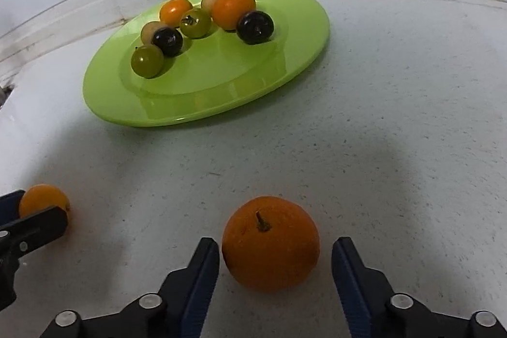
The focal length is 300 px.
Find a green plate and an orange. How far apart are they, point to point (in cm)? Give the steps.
Green plate: pixel (218, 72), depth ~ 21.6 cm
Orange: pixel (269, 238), depth ~ 10.7 cm
Difference in the image plane ~ 10.5 cm
Depth difference = 21.6 - 10.7 = 10.9 cm
Distance = sqrt(difference in the image plane**2 + depth difference**2) = sqrt(10.5**2 + 10.9**2) = 15.1 cm
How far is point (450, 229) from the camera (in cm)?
13.2
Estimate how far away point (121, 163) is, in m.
0.181
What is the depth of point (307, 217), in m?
0.118
